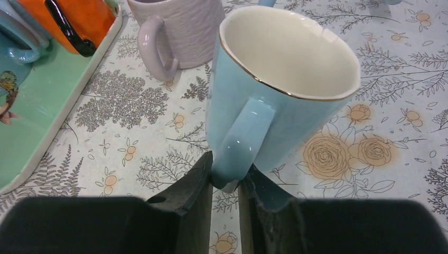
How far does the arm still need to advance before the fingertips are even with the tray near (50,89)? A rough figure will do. Close to 15 centimeters.
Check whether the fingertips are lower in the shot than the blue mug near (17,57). Yes.
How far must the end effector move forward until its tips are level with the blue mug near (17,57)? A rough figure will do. Estimated 19 centimeters.
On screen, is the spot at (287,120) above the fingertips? Yes.
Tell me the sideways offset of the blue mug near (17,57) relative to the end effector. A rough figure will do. Roughly 28 centimeters to the left.
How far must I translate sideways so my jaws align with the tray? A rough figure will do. 24 centimeters to the left, roughly.
